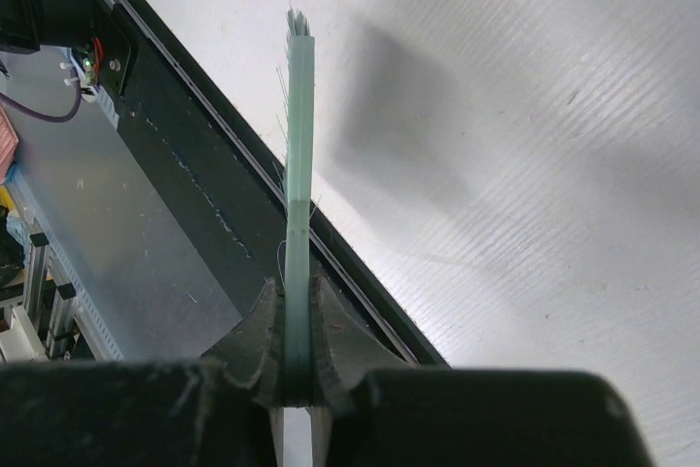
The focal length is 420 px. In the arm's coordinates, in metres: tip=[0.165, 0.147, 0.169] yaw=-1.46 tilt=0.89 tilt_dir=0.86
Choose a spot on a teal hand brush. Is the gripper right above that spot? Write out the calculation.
Teal hand brush: pixel (298, 146)
Where the gripper would land: (461, 212)
Gap right in the image ≈ 0.006 m, after correcting for the viewing angle (in raw pixels, the point is left of the landing spot)
Gap up in the image ≈ 0.050 m
Image right, in the arm's axes = (cos(yaw), sin(yaw)) = (cos(-1.46), sin(-1.46)) = (0.111, -0.994)
Image up, in the arm's axes = (-sin(yaw), cos(yaw)) = (0.994, 0.111)
Move = gap right × image right + gap up × image up = 0.006 × (0.111, -0.994) + 0.050 × (0.994, 0.111) = (0.050, 0.000) m
New position = tip + move = (0.165, 0.147) + (0.050, 0.000) = (0.215, 0.147) m
Length of the move = √(0.050² + 0.000²) = 0.050 m
Lined up (within 0.02 m)? 0.050 ≥ 0.02, so no
